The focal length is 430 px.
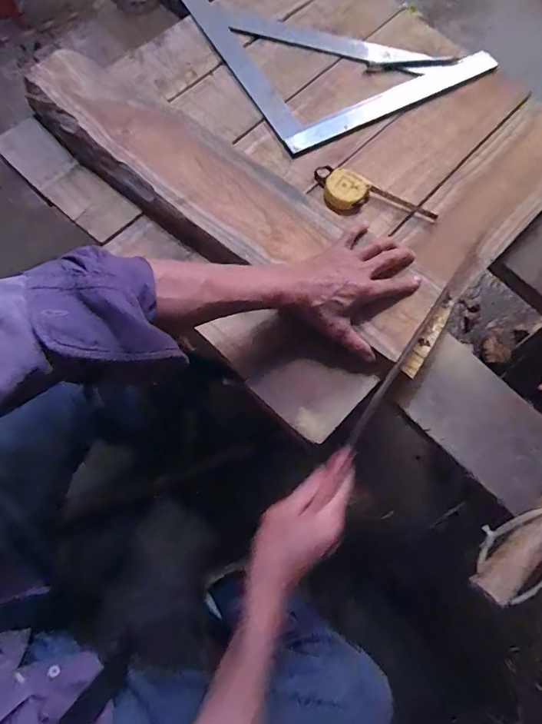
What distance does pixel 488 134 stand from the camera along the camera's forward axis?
0.68 meters

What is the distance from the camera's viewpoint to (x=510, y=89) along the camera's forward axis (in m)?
0.71

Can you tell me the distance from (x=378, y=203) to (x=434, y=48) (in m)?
0.34

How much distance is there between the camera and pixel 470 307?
3.827 feet

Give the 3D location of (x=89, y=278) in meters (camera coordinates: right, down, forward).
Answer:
(-0.139, -0.064, 0.332)

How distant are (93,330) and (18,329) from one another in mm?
48

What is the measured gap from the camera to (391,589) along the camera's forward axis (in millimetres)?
950

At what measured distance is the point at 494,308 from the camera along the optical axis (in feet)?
3.82

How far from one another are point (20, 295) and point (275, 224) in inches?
13.57

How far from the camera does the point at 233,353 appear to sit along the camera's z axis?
0.58 m

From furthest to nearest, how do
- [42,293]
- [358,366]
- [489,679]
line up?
[489,679] > [358,366] > [42,293]

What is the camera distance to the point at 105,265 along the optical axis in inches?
13.60

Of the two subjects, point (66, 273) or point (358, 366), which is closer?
point (66, 273)

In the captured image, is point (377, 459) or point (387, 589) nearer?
point (387, 589)

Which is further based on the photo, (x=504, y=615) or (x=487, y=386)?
(x=504, y=615)

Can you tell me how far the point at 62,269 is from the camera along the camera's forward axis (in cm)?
33.0

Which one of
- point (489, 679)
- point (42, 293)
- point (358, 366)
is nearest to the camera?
point (42, 293)

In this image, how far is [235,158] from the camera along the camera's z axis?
0.59 meters

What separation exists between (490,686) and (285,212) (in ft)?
3.35

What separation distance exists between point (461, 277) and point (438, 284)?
5.8 cm

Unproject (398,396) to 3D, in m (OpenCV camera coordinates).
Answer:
(0.167, 0.046, 0.569)

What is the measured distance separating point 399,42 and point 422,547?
3.253 ft

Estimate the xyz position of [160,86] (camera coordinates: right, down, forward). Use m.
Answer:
(-0.174, -0.431, 0.676)
